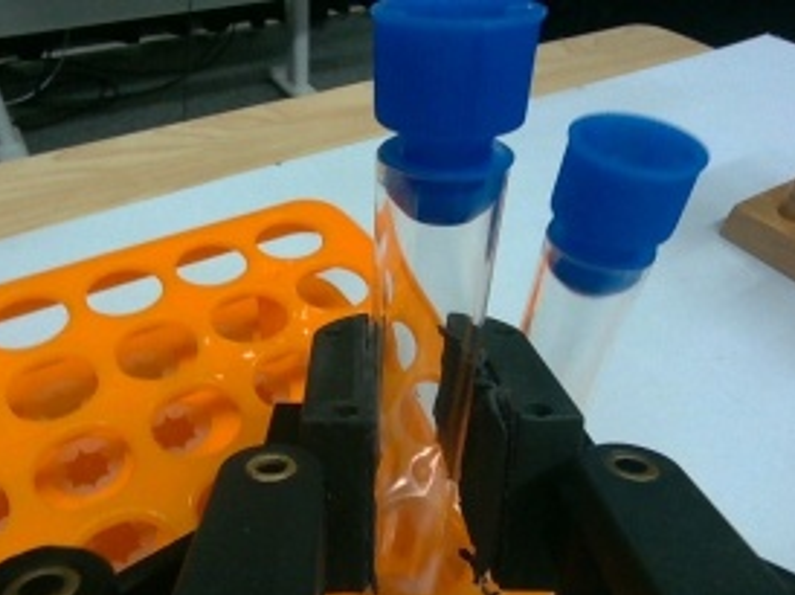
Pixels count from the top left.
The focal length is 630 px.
Looking at this photo, what's the depth of the blue cap @ <633, 161>? Use inches. Just the number.
=> 3
1 inch of clearance, enough for the blue cap @ <633, 161>? Return a boolean.
=> true
